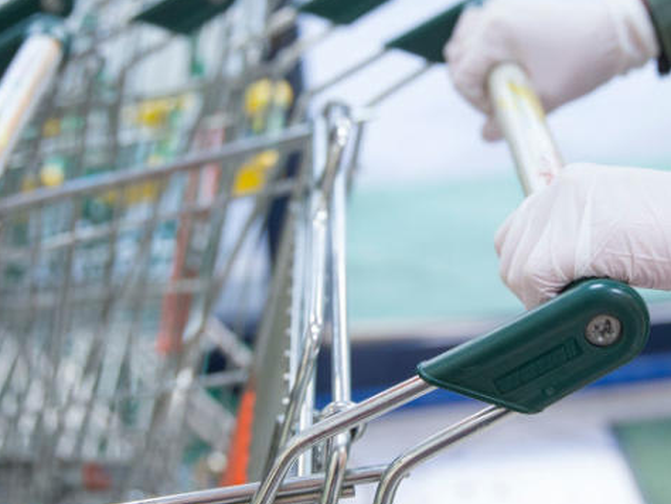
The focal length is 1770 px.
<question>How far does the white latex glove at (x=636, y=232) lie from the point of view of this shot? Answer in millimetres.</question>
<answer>963 millimetres.</answer>
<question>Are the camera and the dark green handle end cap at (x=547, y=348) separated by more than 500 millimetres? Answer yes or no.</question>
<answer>Yes.</answer>
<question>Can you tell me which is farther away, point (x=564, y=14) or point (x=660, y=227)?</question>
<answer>Point (x=564, y=14).</answer>
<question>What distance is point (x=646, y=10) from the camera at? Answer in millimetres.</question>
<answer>1314 millimetres.</answer>
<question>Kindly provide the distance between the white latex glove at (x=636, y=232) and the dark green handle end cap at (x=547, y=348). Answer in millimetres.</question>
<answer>101 millimetres.</answer>
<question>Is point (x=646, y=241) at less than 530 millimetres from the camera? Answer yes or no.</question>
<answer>No.</answer>
